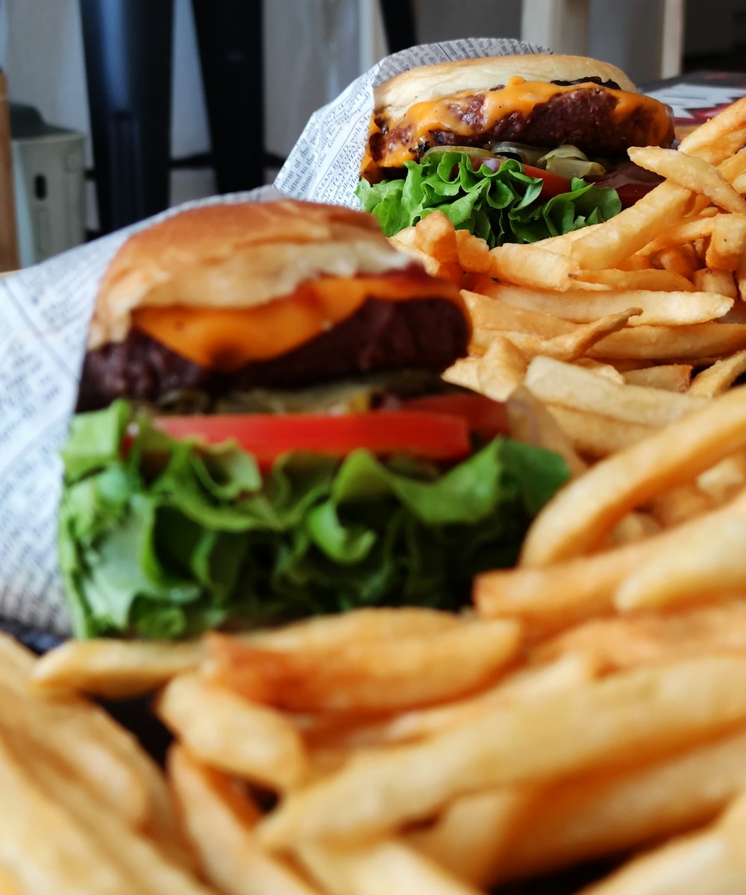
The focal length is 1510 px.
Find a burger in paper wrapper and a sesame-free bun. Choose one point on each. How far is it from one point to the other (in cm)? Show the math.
Burger in paper wrapper: pixel (281, 430), depth ≈ 35.9 cm
Sesame-free bun: pixel (236, 259), depth ≈ 37.2 cm
Offset in the image plane ≈ 4.4 cm
Depth offset = 37.2 − 35.9 = 1.3 cm
Total distance = √(offset in the image plane² + depth offset²) = √(4.4² + 1.3²) = 4.6 cm
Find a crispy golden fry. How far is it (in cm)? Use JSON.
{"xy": [366, 670], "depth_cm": 30.7}
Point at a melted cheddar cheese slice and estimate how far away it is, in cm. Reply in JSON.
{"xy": [277, 318], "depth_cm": 37.1}
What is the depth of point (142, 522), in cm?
35.3
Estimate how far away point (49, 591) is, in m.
0.386
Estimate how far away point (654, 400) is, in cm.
42.6
